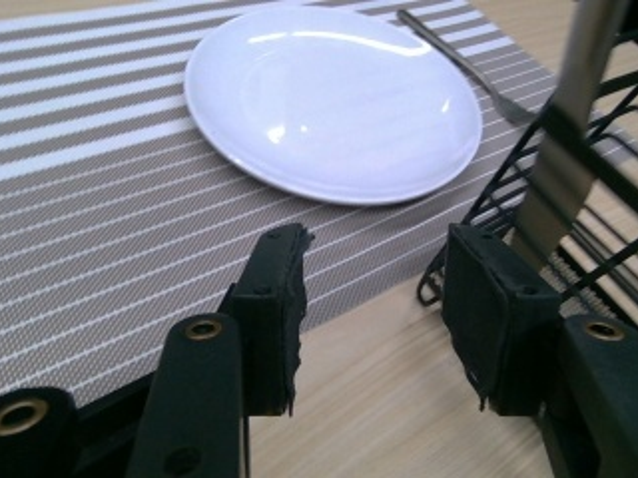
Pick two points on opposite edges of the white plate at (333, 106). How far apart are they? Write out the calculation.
Real span ≈ 19.7 cm
Opposite edges: (185, 69), (479, 142)
Apparent span = √((479 - 185)² + (142 - 69)²) = 303 px
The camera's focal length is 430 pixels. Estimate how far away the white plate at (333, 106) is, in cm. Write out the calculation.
Depth = focal length × real span / apparent span = 430 × 19.7 / 303 = 28.0 cm
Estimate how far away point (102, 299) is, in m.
0.203
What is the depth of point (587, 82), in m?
0.112
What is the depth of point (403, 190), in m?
0.252
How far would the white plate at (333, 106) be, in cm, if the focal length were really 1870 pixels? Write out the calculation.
Depth = focal length × real span / apparent span = 1870 × 19.7 / 303 = 121.6 cm
